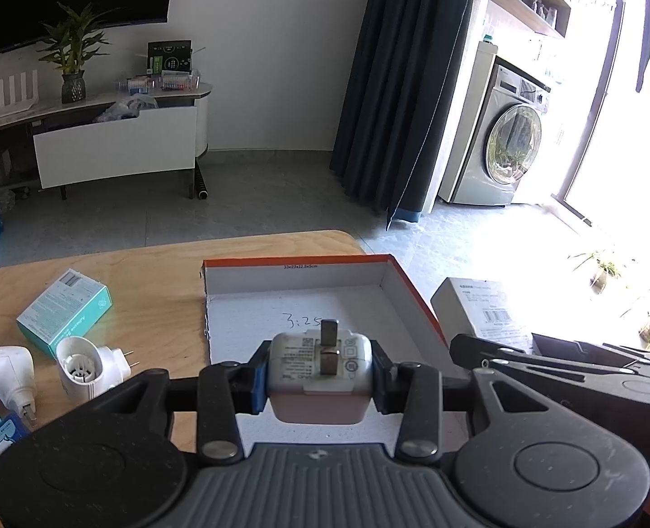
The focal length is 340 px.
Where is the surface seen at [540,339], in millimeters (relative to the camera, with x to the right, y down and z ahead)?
(139, 48, 183)

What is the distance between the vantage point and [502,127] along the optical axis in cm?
146.7

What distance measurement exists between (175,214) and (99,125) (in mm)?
455

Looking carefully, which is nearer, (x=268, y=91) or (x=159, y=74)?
(x=159, y=74)

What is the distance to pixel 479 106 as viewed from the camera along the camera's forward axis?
1.361 m

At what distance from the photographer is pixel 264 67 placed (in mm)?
1356

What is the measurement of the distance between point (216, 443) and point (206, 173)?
1581mm

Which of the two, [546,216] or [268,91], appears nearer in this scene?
[268,91]

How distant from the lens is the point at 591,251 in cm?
145.8

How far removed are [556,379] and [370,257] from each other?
1.047 ft

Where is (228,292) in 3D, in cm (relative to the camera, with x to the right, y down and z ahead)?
(-10.8, 3.2, 36.9)

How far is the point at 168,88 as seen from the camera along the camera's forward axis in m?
1.052

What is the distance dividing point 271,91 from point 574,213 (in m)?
2.283

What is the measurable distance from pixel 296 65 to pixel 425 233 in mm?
994

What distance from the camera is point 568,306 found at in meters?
1.216

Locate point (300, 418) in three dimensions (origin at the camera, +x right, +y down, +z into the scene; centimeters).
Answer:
(-1.0, 6.1, 12.4)

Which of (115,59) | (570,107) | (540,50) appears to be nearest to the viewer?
(115,59)

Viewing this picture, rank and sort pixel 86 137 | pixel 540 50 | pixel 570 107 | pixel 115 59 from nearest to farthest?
pixel 86 137, pixel 115 59, pixel 570 107, pixel 540 50

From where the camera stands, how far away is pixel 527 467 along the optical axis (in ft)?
0.155

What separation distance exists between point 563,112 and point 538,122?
0.372m

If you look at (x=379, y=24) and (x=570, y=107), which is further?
(x=570, y=107)

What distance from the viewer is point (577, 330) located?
1099mm

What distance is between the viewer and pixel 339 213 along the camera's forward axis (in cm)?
137.8
